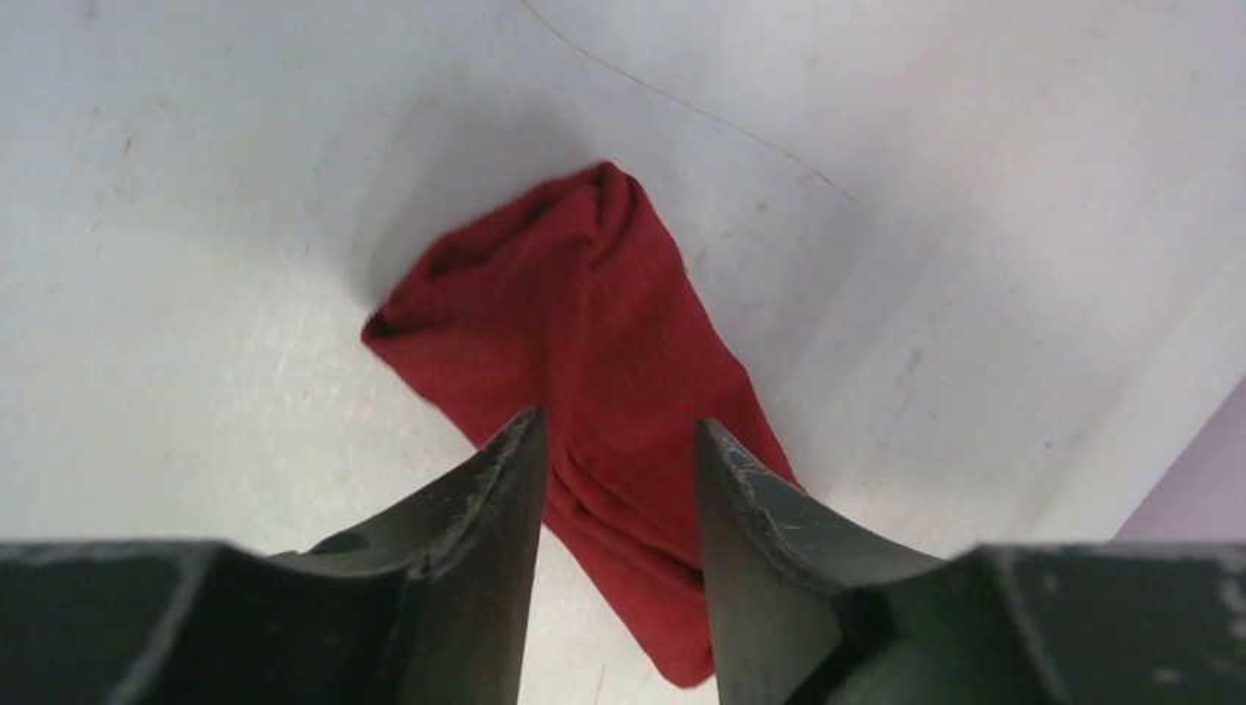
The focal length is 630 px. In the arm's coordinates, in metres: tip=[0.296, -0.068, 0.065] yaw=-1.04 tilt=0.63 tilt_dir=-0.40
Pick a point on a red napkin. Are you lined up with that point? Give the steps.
Red napkin: at (542, 312)
Going straight down, the gripper lands at: (550, 358)
Error right in the picture ≈ 0.000 m
Error up in the picture ≈ 0.014 m
Picture right, in the arm's axes = (cos(yaw), sin(yaw)) = (cos(-1.04), sin(-1.04)) = (0.506, -0.862)
Picture up, in the arm's axes = (-sin(yaw), cos(yaw)) = (0.862, 0.506)
Move = error right * picture right + error up * picture up = 0.000 * (0.506, -0.862) + 0.014 * (0.862, 0.506) = (0.012, 0.007) m
Goal = tip + move = (0.296, -0.068) + (0.012, 0.007) = (0.308, -0.061) m
Distance to move = sqrt(0.012^2 + 0.007^2) = 0.014 m
Lined up (within 0.02 m)? 0.014 < 0.02, so yes
